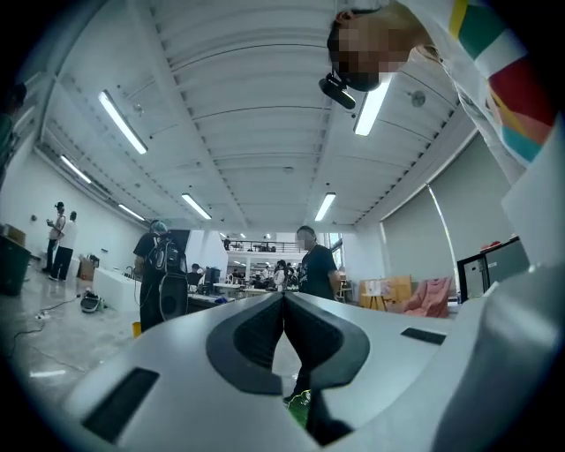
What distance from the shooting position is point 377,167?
2.10 m

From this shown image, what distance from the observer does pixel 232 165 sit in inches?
88.80

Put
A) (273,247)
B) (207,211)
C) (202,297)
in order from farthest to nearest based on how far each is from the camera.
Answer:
(273,247) > (207,211) > (202,297)

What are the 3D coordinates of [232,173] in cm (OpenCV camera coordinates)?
(-97.8, -107.2, 244.0)

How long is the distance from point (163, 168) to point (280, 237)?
13.626 ft

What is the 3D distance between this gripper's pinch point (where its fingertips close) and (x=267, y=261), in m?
5.03

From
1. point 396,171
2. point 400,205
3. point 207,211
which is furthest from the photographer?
point 207,211

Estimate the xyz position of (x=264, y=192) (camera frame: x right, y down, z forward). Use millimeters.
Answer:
(-418, -816, 3048)

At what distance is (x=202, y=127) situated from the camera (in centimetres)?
150.3

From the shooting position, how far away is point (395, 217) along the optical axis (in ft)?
9.28

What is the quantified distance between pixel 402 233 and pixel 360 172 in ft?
6.20

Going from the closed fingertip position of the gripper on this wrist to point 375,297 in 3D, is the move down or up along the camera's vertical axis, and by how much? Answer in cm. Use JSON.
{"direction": "down", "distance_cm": 130.2}

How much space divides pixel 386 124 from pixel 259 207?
3.24 metres

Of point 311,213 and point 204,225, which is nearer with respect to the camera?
point 311,213

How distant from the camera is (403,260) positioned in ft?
8.29

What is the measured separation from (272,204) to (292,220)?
1.11 metres

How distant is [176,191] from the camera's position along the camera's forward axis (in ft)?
9.48

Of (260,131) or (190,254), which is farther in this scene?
(190,254)

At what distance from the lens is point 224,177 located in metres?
2.52

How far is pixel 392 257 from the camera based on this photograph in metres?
2.91

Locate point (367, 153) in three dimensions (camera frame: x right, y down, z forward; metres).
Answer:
(1.431, -1.253, 1.847)

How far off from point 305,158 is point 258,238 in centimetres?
365.2

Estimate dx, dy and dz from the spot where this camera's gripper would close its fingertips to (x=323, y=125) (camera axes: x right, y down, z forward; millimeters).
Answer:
(555, -1449, 1414)

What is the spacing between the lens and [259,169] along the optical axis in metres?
2.37

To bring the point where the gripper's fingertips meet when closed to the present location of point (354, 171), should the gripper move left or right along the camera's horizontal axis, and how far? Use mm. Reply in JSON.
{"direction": "right", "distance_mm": 1377}

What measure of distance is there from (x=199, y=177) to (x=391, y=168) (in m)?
3.90

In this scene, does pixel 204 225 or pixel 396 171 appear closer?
pixel 396 171
